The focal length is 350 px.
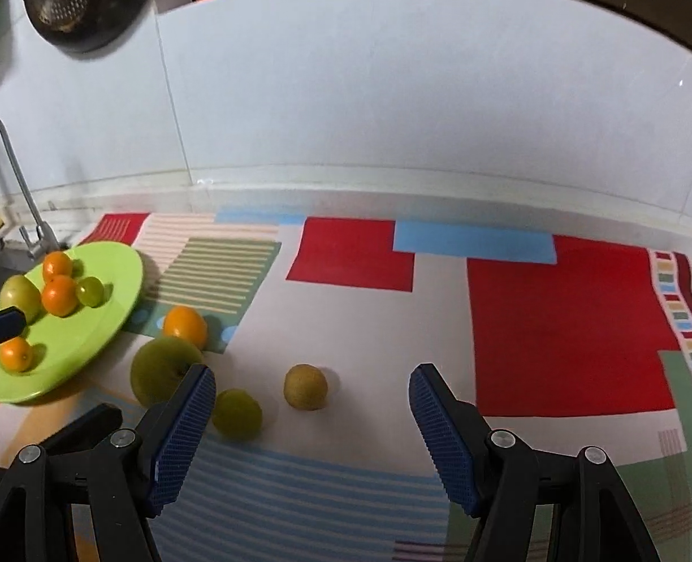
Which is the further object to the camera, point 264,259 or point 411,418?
point 264,259

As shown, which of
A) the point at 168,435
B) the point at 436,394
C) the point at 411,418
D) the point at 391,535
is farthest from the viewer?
the point at 411,418

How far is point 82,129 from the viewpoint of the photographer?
1.100 ft

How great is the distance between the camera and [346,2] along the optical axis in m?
0.22

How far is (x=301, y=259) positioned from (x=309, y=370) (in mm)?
136

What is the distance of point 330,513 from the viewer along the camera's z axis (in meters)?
0.15

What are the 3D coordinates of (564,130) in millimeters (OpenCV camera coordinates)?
(207, -136, 256)

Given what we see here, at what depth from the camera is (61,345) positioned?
225 mm

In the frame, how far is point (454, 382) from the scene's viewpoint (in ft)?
0.68

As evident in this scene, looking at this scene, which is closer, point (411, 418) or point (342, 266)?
point (411, 418)

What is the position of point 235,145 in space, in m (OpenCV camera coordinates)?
(-0.113, -0.142, 0.330)

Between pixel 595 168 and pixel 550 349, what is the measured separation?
195 millimetres

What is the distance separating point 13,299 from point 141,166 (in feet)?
0.75

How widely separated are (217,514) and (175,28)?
40.2 cm

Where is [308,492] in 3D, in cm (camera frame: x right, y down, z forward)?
(-1.7, 11.0, 15.7)

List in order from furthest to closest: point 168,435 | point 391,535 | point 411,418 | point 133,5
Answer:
point 133,5, point 411,418, point 391,535, point 168,435

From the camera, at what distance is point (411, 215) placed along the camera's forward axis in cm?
32.5

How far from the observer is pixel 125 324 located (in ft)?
0.82

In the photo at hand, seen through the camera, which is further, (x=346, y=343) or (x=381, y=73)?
(x=381, y=73)

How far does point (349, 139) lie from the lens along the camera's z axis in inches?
12.17

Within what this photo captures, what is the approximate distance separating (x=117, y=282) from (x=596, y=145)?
18.89 inches

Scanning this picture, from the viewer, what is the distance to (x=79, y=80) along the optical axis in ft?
0.94

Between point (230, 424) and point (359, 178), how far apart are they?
9.85 inches
